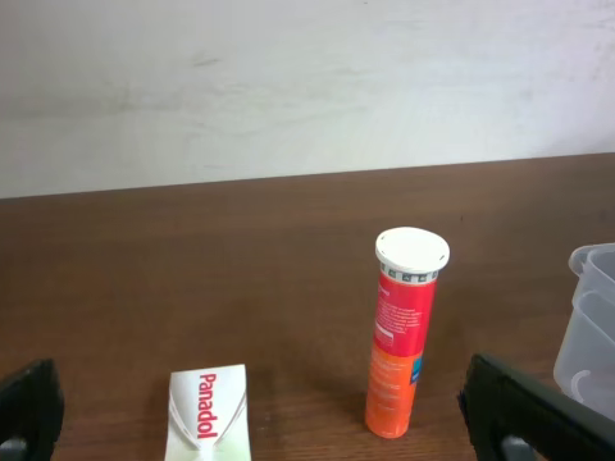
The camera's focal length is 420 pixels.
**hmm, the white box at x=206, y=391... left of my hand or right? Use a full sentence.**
For alignment with the white box at x=206, y=391, the direction of travel is left.

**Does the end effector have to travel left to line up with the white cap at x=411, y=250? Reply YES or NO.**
NO.

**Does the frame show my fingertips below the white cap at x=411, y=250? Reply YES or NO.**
YES.

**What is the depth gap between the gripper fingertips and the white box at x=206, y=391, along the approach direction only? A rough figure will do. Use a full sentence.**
In the pointing direction, the distance still to close between the jaws and the white box at x=206, y=391 is 5 in.

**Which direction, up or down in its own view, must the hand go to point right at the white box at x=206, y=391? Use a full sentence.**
Judging by the wrist camera, the tool tip reaches alignment with the white box at x=206, y=391 by moving down.

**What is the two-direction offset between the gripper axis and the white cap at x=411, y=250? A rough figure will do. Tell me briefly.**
It's 3 in to the right and 1 in down.

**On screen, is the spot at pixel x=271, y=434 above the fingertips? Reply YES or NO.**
NO.

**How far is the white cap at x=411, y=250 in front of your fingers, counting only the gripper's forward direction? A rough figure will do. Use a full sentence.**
The along-axis distance from the fingertips to the white cap at x=411, y=250 works out to 4 in.

